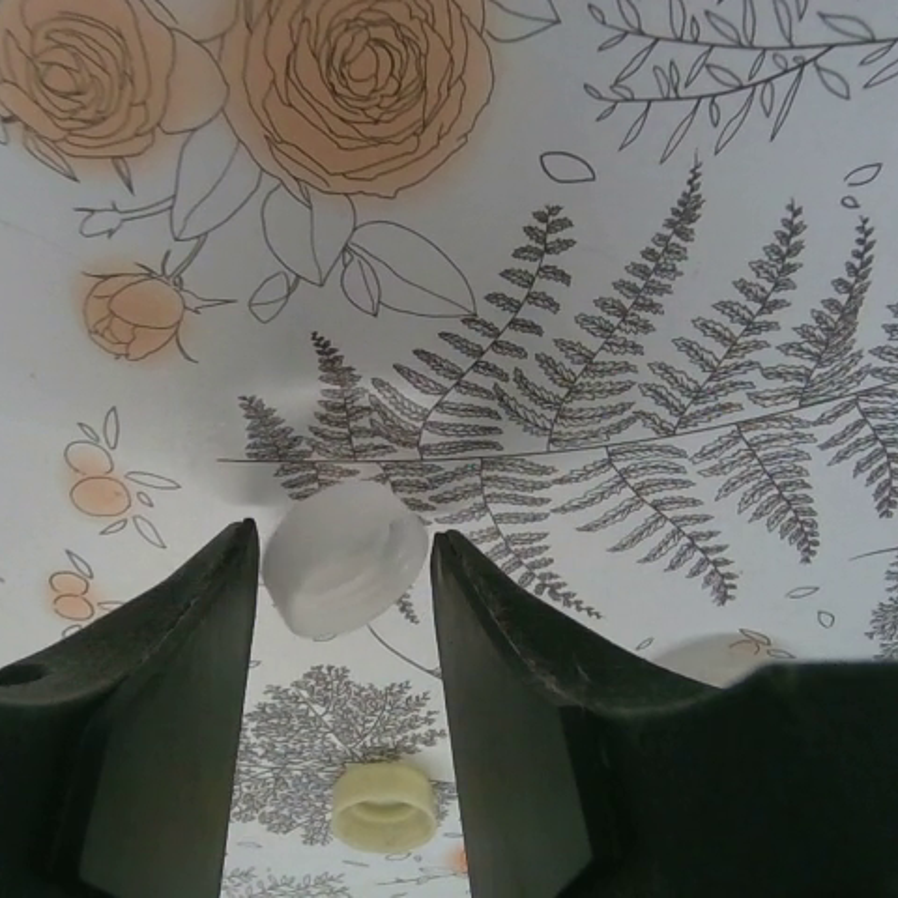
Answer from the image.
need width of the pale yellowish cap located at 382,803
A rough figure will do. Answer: 3 cm
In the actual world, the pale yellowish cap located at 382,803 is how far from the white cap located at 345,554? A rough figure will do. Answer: 10 cm
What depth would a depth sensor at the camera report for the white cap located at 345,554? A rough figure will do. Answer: 15 cm
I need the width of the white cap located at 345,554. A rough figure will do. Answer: 4 cm
